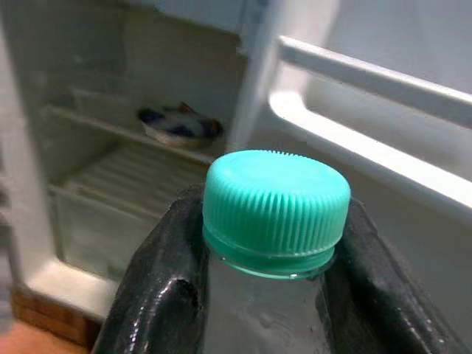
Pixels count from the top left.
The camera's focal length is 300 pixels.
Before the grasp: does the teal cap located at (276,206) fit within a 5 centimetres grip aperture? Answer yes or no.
yes
